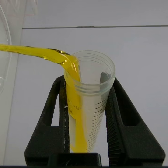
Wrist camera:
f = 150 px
[request] Tell me how far into the scene the spot at pixel (x=1, y=11) sits, measured from the camera. Measure in centimetres.
[reply] 29.4 centimeters
[request] Range to the tube @ (x=89, y=98)? Measure in centimetres.
[reply] 10.1 centimeters
[request] Please tell me whether the spot at pixel (x=167, y=31) or the spot at pixel (x=146, y=154) is farther from the camera.
[reply] The spot at pixel (x=167, y=31)
